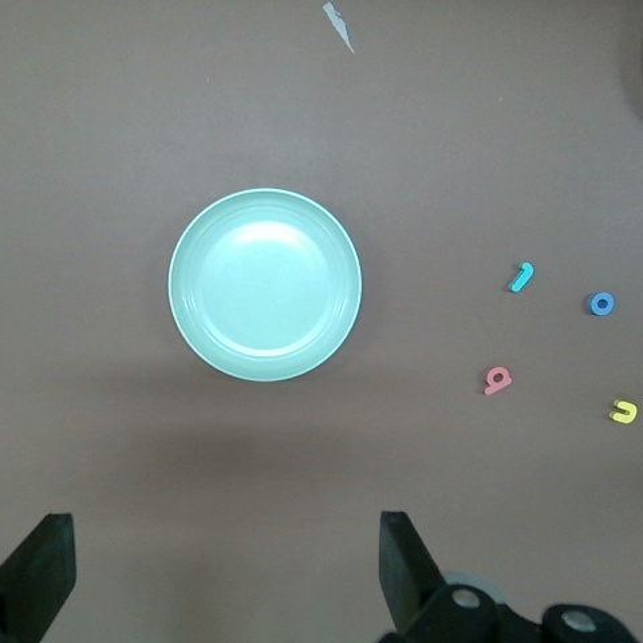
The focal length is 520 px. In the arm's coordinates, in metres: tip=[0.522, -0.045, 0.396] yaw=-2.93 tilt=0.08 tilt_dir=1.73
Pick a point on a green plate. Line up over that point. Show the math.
Green plate: at (264, 284)
Spot straight below the gripper: (253, 322)
Offset right in the picture: about 0.013 m
Offset up in the picture: about 0.040 m
Picture right, in the arm's axes = (cos(yaw), sin(yaw)) = (cos(-2.93), sin(-2.93)) = (-0.978, -0.210)
Picture up, in the arm's axes = (-sin(yaw), cos(yaw)) = (0.210, -0.978)
Move = offset right * picture right + offset up * picture up = 0.013 * (-0.978, -0.210) + 0.040 * (0.210, -0.978) = (-0.004, -0.042) m
New position = tip + move = (0.522, -0.045) + (-0.004, -0.042) = (0.518, -0.087) m
Distance to move = sqrt((-0.004)^2 + (-0.042)^2) = 0.042 m
Lined up to begin with (within 0.02 m)? 0.042 >= 0.02, so no
